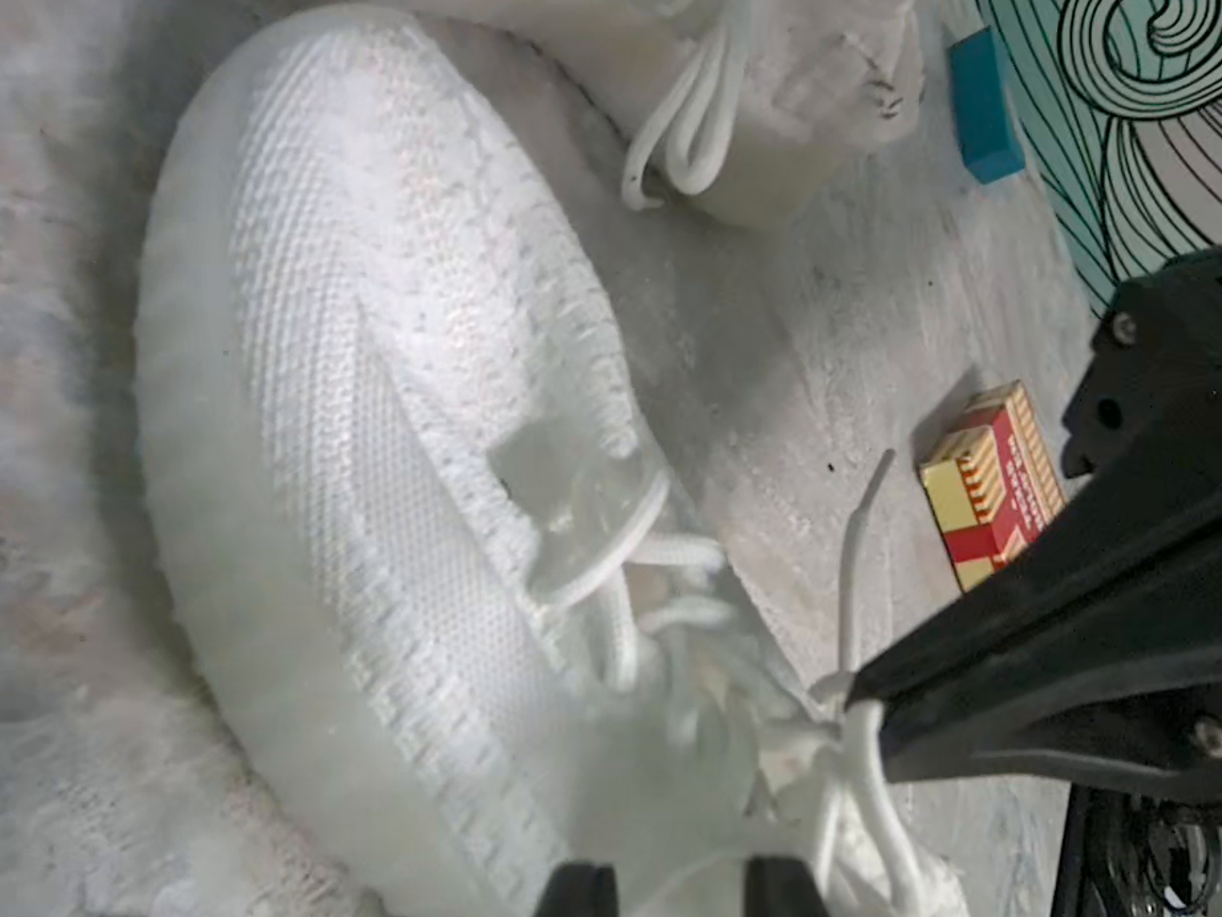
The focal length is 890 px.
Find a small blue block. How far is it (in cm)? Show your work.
Position in the image: (983, 113)
Endpoints: (970, 36), (996, 180)
Span in the image = √((996 − 970)² + (180 − 36)²) = 146 px
True span ≈ 8.0 cm
Depth = focal length × true span / span in the image = 890 × 8.0 / 146 = 48.8 cm
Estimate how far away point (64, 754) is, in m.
0.12
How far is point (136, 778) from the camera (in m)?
0.13
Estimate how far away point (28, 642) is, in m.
0.12
